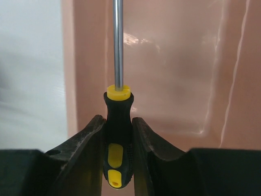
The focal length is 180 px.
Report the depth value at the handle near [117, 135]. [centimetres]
12.3

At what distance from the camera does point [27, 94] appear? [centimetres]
31.9

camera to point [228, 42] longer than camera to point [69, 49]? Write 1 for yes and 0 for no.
1

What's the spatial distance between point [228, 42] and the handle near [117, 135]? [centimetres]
22.7

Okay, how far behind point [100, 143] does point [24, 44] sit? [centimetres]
19.0

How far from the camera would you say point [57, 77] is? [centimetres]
30.5

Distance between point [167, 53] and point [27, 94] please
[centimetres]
26.2

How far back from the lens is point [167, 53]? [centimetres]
27.8

